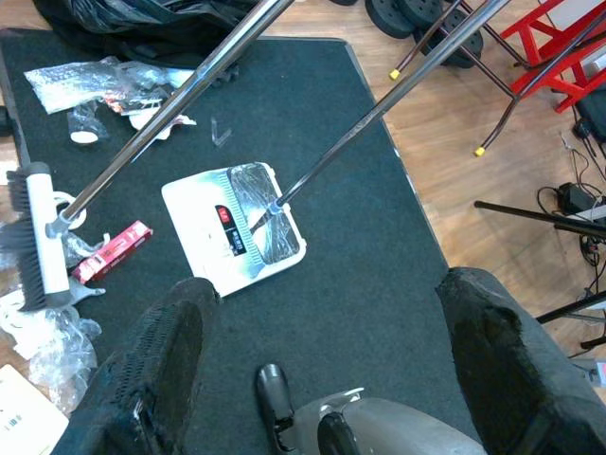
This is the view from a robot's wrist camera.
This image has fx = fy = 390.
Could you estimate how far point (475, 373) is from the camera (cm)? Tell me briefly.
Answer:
Roughly 7.9 centimeters.
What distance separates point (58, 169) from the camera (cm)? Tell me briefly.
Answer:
It's roughly 72.5 centimeters from the lens.
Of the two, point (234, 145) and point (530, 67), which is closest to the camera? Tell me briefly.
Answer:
Point (234, 145), it seems.
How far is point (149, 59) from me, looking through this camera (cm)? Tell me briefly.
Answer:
80.9 centimeters or so.
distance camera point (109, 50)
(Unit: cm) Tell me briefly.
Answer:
79.8 centimeters.
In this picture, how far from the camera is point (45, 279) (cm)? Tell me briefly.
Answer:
Maybe 53.7 centimeters.
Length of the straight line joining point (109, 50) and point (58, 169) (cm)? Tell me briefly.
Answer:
I'd say 27.5 centimeters.
